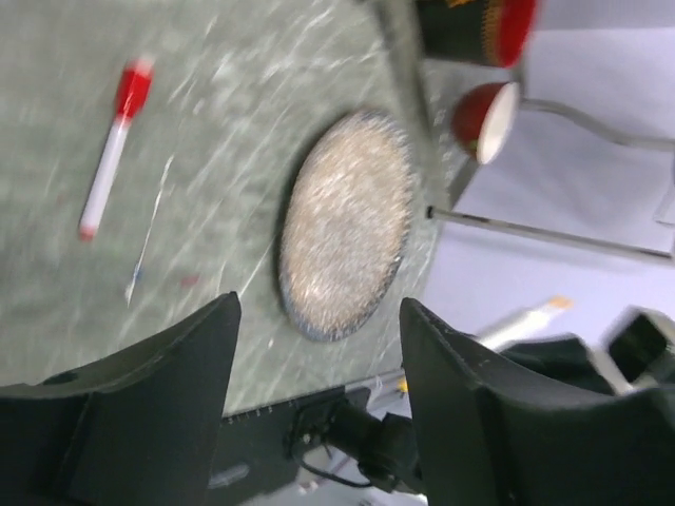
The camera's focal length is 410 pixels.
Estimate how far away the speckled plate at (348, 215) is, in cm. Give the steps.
Real size ≈ 26.2 cm
Edge pixels: (320, 339), (373, 111)
Size in pixels = √((373 − 320)² + (339 − 111)²) = 234 px
Depth = focal length × real size / size in pixels = 410 × 26.2 / 234 = 45.9 cm
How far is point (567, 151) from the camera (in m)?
0.742
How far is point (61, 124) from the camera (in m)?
0.224
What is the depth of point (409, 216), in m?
0.596
